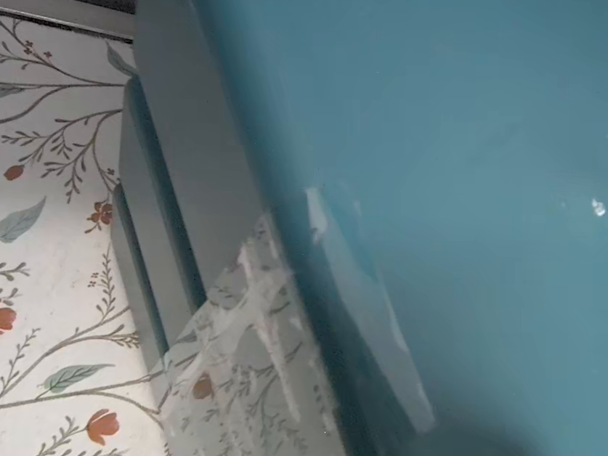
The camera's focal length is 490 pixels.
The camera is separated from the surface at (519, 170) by 12.2 centimeters.
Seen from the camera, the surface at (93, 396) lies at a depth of 26.6 centimeters.
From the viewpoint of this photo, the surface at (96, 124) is 32.2 centimeters away.
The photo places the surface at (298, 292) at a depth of 8.9 centimeters.
